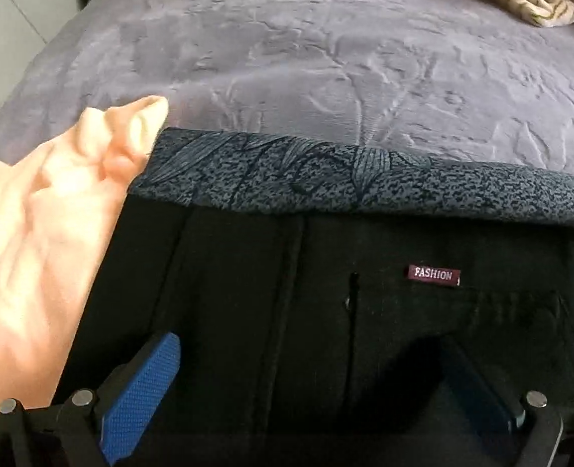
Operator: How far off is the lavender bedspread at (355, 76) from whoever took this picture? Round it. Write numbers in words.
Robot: Six inches.
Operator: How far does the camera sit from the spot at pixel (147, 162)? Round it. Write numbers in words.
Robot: Six inches.
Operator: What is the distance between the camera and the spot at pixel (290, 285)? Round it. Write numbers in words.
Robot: Four inches.
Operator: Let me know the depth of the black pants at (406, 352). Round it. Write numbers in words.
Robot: Four inches.
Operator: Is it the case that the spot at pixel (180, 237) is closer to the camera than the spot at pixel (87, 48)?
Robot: Yes.
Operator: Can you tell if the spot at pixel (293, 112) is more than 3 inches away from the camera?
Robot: Yes.
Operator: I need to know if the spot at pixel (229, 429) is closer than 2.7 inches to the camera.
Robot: No.
